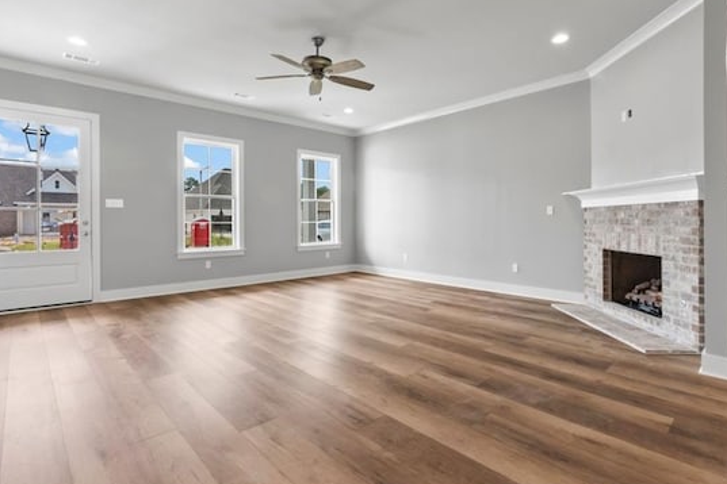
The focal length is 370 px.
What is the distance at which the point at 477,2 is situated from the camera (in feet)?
10.2

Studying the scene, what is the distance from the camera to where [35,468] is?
1.68m

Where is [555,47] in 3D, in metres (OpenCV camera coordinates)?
(2.13, -2.15, 4.00)

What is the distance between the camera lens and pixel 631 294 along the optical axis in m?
4.13

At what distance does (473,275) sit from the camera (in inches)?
234

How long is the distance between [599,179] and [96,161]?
21.3 ft

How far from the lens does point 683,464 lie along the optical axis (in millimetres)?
1656

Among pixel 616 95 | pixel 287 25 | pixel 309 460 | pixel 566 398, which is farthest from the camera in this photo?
pixel 616 95

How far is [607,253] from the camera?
4267 millimetres

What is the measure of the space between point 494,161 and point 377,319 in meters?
3.18

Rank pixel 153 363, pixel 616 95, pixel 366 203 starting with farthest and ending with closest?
pixel 366 203 > pixel 616 95 > pixel 153 363

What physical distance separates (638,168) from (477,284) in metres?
2.73

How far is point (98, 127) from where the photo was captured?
16.2 ft

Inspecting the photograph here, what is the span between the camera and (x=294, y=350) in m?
3.16

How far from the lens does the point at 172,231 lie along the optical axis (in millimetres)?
5613

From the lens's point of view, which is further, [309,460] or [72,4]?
[72,4]

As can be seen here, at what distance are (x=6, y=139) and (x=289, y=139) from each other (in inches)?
153

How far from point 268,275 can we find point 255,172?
6.07 ft

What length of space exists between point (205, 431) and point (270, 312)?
251 centimetres

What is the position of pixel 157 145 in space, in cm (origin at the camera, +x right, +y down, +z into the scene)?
(-305, -144, 544)

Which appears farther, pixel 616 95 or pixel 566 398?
pixel 616 95

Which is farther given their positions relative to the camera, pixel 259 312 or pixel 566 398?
pixel 259 312

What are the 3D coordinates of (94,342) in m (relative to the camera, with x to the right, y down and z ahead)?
(-2.44, 0.91, 3.39)
